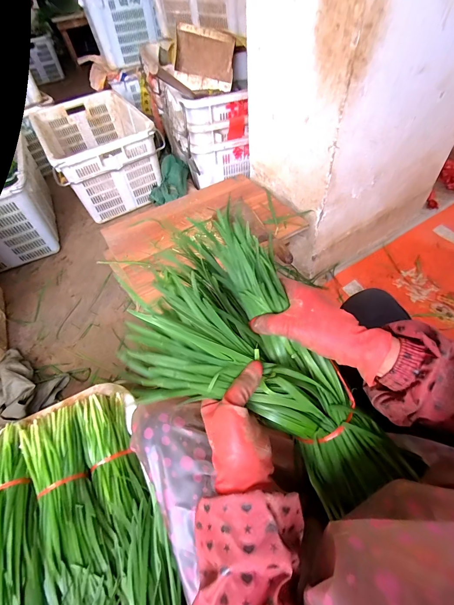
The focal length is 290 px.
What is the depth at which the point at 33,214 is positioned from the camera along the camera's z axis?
3.762 ft

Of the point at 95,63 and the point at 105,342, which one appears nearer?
the point at 105,342

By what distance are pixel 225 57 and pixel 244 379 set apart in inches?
54.22

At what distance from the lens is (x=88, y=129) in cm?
158.4

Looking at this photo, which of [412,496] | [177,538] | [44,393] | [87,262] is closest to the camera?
[412,496]

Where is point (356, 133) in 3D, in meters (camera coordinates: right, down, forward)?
(0.331, -0.432, 0.741)

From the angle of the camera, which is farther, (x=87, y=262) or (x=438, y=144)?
(x=87, y=262)

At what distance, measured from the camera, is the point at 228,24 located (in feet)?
3.997

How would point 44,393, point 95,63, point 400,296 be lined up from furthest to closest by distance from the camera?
point 95,63, point 400,296, point 44,393

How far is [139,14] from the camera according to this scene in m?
1.523

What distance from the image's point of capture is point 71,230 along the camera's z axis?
1422mm

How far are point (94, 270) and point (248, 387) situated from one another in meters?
1.099

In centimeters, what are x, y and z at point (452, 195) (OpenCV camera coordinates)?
(101.6, -48.4, 130.7)

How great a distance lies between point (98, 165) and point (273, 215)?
2.628ft

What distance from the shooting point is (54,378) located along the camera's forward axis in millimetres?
929

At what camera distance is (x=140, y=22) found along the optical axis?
1547 millimetres

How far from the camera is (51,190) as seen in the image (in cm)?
160.5

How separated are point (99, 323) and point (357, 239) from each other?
102.1cm

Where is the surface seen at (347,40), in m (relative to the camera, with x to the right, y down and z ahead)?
(0.239, -0.520, 0.573)

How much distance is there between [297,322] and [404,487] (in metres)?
0.179

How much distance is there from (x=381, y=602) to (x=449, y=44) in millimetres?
1091

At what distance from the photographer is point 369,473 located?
330 mm

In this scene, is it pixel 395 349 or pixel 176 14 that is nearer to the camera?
pixel 395 349
